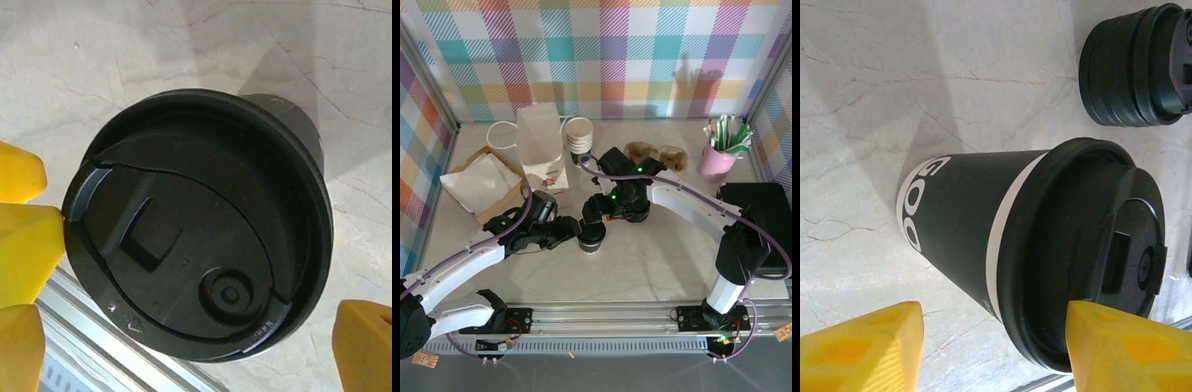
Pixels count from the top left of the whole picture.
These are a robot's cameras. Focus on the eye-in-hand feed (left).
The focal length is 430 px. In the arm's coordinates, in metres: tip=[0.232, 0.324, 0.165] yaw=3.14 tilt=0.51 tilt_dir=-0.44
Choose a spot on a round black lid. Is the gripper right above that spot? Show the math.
Round black lid: at (196, 241)
Going straight down, the gripper lands at: (235, 268)
Offset right in the picture ≈ -0.011 m
Offset up in the picture ≈ 0.006 m
Picture right, in the arm's axes = (cos(yaw), sin(yaw)) = (cos(3.14), sin(3.14)) = (-1.000, 0.002)
Picture up, in the arm's axes = (-sin(yaw), cos(yaw)) = (-0.002, -1.000)
Move = offset right × picture right + offset up × picture up = -0.011 × (-1.000, 0.002) + 0.006 × (-0.002, -1.000) = (0.011, -0.006) m
Goal = tip + move = (0.232, 0.324) + (0.011, -0.006) = (0.243, 0.318) m
Length of the move = √(0.011² + (-0.006)²) = 0.013 m
Lined up (within 0.02 m)? 0.013 < 0.02, so yes
